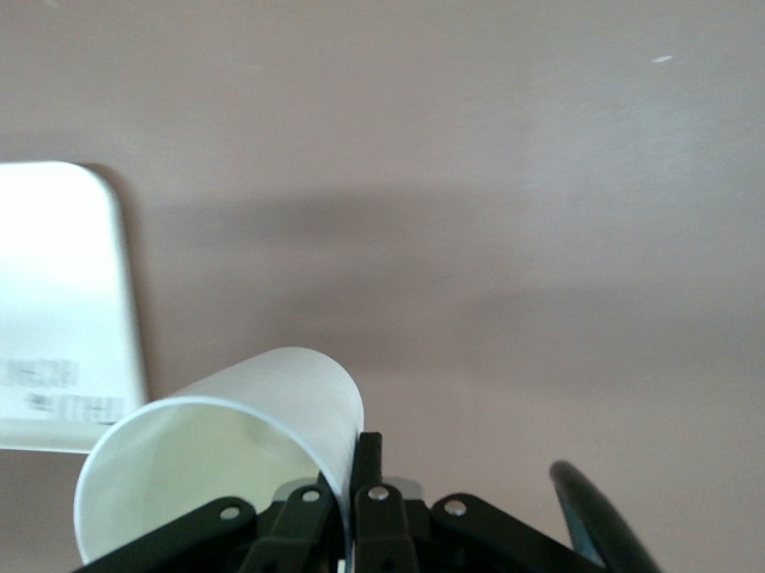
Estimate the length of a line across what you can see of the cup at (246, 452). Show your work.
Physical size: about 7.1 cm
Edges: (87, 459), (352, 449)
Size in pixels = sqrt((352 - 87)^2 + (459 - 449)^2) = 265 px
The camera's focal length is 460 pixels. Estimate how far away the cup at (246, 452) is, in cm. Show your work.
Depth = focal length * physical size / size in pixels = 460 * 7.1 / 265 = 12.3 cm
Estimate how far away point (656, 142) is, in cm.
26.7
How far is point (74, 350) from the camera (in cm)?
35.3
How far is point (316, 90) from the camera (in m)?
0.289
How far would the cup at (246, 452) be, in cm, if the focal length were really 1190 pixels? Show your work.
Depth = focal length * physical size / size in pixels = 1190 * 7.1 / 265 = 31.9 cm
